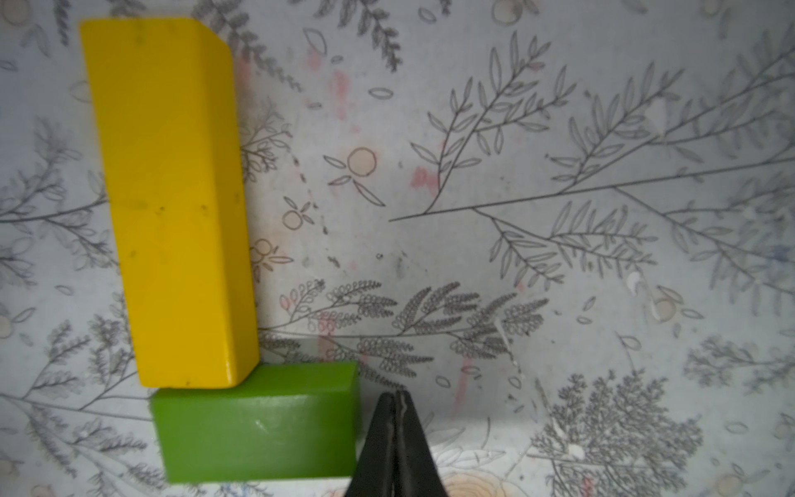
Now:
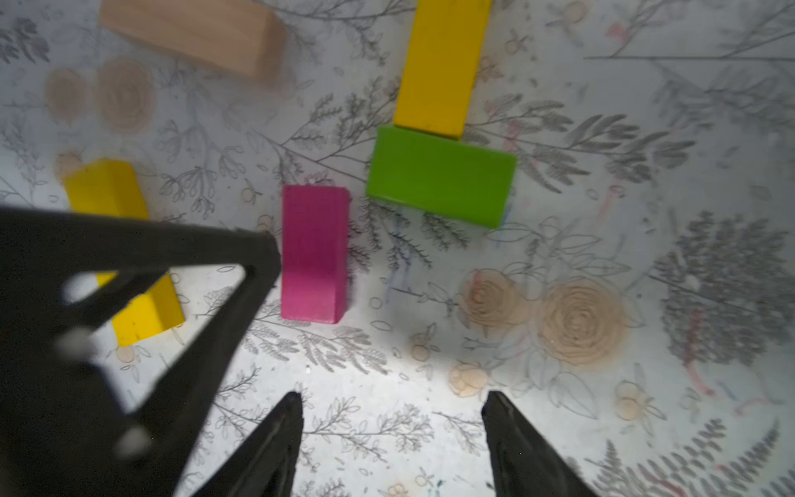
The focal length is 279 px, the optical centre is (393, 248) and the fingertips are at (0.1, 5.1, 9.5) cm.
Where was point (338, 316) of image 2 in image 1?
out of view
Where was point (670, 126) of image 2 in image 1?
[516, 287]
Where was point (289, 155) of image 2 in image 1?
[39, 410]
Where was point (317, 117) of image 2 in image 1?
[59, 354]
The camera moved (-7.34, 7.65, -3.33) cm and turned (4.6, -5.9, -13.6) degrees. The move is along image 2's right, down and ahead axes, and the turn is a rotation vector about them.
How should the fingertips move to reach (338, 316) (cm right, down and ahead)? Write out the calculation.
Match in image 1: out of view, so can't triangulate
Depth: about 13.6 cm
Right of the camera: about -2.7 cm
Down from the camera: about 3.1 cm
From the fingertips = (right, down, depth) - fingertips = (-2.7, 3.1, 13.6) - (0.1, 5.1, 9.5) = (-2.8, -2.0, 4.1) cm
Would closing now pinch that exact spot? no
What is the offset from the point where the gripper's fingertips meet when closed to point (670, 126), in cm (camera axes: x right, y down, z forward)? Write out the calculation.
Match in image 1: (516, 287)
Lens distortion: small
Corrected for the turn = (516, 287) rotated by (-4.6, 5.9, 13.6) degrees = (538, 346)
Disparity in y = 346 - 126 = 220 px
Pixels from centre = 346 - 248 = 98 px
Depth = (focal length * move down - pixels from centre * move ahead) / disparity = (279 * 7.65 - 98 * (-3.33)) / 220 = (2134.35 - (-326.34)) / 220 = 2460.69 / 220 = 11.2 cm
Right of the camera: about 11.2 cm
Down from the camera: about -4.6 cm
From the fingertips = (right, down, depth) - fingertips = (11.2, -4.6, 11.2) - (0.1, 5.1, 9.5) = (11.1, -9.7, 1.7) cm
Would closing now pinch that exact spot? no
